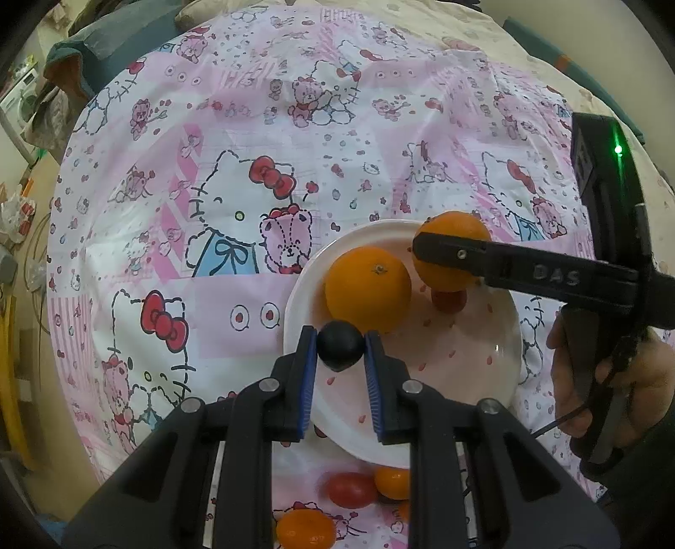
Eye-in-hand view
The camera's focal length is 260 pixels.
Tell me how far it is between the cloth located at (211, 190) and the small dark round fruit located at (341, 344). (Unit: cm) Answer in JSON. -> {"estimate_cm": 19}
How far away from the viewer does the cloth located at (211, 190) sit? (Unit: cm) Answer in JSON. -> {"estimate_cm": 21}
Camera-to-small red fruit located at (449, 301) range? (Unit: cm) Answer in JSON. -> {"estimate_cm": 20}
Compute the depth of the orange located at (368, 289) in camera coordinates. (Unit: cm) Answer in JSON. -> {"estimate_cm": 16}
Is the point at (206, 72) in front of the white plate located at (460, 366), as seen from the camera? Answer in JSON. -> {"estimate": false}
